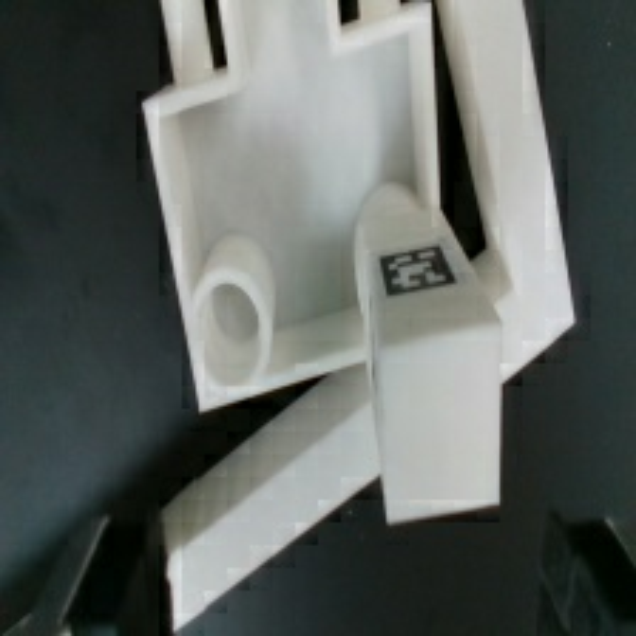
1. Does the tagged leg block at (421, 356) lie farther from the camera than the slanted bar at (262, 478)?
no
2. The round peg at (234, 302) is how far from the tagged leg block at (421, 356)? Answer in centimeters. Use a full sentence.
Going straight from the tagged leg block at (421, 356) to the round peg at (234, 302) covers 10.7 centimeters.
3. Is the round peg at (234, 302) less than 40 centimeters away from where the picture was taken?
yes
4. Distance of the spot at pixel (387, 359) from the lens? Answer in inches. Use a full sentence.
The distance between the lens and the spot at pixel (387, 359) is 4.5 inches.
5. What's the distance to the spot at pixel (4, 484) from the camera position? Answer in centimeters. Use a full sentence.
Along the camera's viewing axis, the spot at pixel (4, 484) is 22.4 centimeters out.
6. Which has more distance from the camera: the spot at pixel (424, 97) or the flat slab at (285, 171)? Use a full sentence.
Ranking the flat slab at (285, 171) and the spot at pixel (424, 97) by depth, the farther comes out as the flat slab at (285, 171).
